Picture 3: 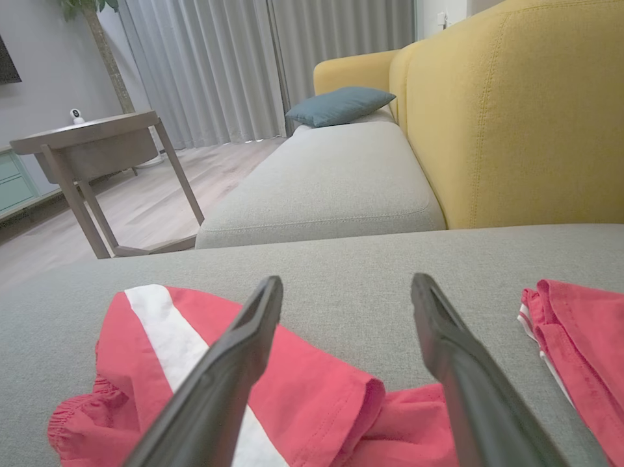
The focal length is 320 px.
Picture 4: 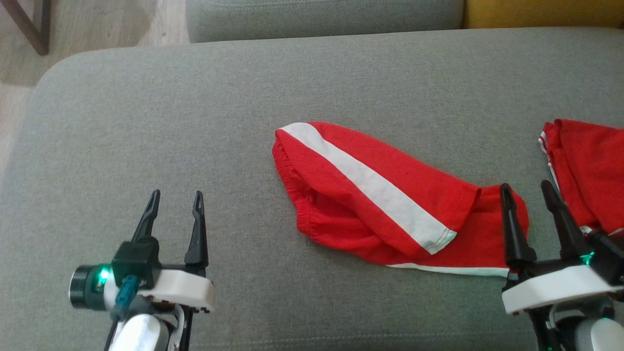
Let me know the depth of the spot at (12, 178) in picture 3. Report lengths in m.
roughly 2.08 metres

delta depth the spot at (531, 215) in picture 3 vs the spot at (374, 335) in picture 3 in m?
roughly 0.24 metres

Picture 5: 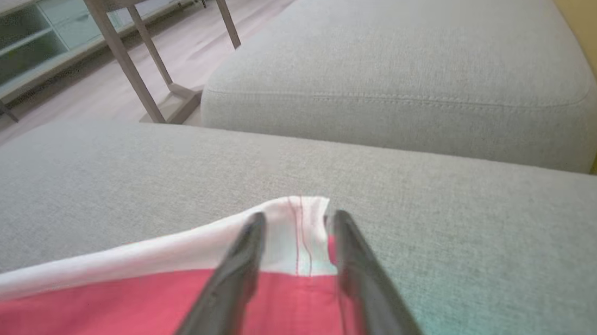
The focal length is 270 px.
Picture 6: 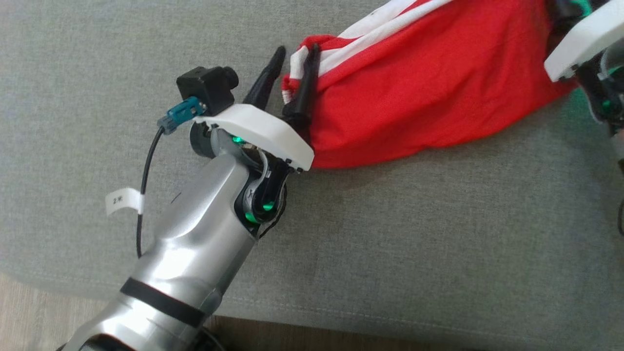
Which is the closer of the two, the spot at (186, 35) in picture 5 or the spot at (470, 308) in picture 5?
the spot at (470, 308) in picture 5

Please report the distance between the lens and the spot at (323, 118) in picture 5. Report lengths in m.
roughly 0.36 metres

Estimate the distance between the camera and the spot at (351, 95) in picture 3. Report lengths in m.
roughly 1.76 metres

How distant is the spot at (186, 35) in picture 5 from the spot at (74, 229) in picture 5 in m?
roughly 2.29 metres

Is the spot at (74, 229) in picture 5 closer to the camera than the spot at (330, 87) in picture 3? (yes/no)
yes

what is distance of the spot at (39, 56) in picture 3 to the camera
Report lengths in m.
roughly 2.70 metres

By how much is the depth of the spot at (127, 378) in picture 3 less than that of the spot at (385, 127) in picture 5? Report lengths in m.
0.11 metres

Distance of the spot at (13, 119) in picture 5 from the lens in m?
roughly 1.57 metres

